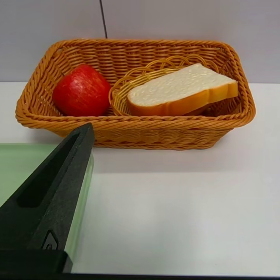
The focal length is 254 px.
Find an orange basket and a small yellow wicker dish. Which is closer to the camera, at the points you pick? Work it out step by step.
Orange basket: pixel (150, 132), depth ≈ 32.7 cm
Small yellow wicker dish: pixel (134, 81), depth ≈ 39.0 cm
Compare the depths: 32.7 < 39.0
Closer to the camera: orange basket
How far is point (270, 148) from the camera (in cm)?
39.5
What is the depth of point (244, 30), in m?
0.415
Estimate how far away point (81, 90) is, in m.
0.335
